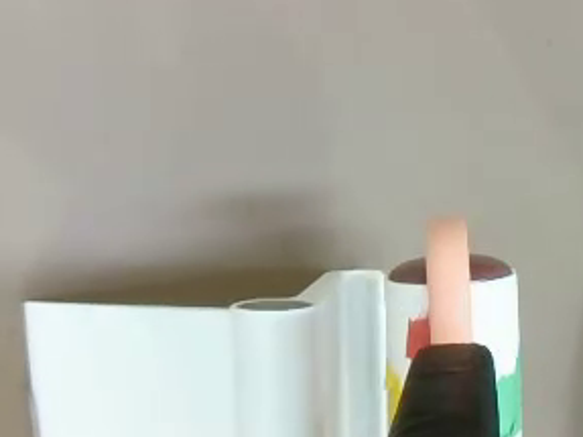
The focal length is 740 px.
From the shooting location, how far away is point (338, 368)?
224 mm

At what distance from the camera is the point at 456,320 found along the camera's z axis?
0.177 m

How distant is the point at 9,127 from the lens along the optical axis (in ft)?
0.812

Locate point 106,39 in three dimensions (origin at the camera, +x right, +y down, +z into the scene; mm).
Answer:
(-69, -66, 263)

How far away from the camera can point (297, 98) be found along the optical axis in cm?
30.0

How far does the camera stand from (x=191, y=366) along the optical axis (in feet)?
0.740

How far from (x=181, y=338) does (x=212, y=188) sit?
0.249 ft

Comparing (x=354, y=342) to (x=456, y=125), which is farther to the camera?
(x=456, y=125)

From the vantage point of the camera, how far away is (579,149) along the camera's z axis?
38.2 cm

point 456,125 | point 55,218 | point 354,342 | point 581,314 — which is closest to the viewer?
point 354,342

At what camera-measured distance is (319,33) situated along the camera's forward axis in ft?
0.997

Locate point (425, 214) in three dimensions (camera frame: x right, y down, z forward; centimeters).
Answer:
(6.1, -0.2, 33.3)

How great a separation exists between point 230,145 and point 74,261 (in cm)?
7.5

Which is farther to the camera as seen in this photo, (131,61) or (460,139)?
(460,139)

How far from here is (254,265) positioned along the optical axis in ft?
0.962

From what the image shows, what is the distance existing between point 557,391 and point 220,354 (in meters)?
0.237

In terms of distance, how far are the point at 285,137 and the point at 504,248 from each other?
132 mm

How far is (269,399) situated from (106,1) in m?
0.157

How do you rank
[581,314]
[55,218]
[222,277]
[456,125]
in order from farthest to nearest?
[581,314] → [456,125] → [222,277] → [55,218]

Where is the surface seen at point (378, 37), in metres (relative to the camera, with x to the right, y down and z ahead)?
(0.037, -0.080, 0.318)

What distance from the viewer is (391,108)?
12.68 inches

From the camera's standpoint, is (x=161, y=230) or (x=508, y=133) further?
(x=508, y=133)

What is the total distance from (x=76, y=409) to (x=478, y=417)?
0.547ft
